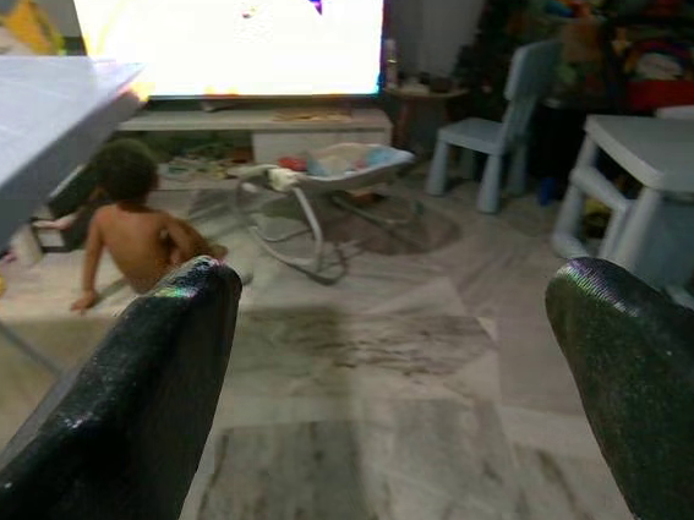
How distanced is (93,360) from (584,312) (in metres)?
0.08

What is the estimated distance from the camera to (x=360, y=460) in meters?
1.02

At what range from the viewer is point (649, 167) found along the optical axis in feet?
4.00

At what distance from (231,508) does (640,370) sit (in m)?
0.99

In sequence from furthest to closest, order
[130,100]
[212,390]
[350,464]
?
[350,464]
[130,100]
[212,390]

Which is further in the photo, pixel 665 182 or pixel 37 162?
pixel 665 182

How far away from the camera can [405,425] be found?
109.4cm

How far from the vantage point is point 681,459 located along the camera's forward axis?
66 mm

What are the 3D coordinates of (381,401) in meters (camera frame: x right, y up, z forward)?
(0.078, -0.325, 1.150)

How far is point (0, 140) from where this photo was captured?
49.6 centimetres

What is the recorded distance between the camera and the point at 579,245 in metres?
1.62

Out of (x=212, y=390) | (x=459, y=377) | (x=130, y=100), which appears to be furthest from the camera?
(x=459, y=377)

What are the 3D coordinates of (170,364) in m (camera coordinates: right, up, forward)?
(-0.024, -0.014, 0.068)

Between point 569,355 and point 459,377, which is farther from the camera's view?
point 459,377

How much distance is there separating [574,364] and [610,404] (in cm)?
1.4

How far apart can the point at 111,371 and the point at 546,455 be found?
1.14m

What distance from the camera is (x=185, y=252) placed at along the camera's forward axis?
1450 millimetres

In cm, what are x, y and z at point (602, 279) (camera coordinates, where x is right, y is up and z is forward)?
(4.5, -0.3, 8.8)

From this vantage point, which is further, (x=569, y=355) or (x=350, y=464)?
(x=350, y=464)

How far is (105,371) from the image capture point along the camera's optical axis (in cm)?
6.1

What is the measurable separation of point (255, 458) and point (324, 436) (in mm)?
150

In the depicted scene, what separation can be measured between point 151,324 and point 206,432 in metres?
0.03

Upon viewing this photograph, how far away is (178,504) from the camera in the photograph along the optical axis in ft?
0.25
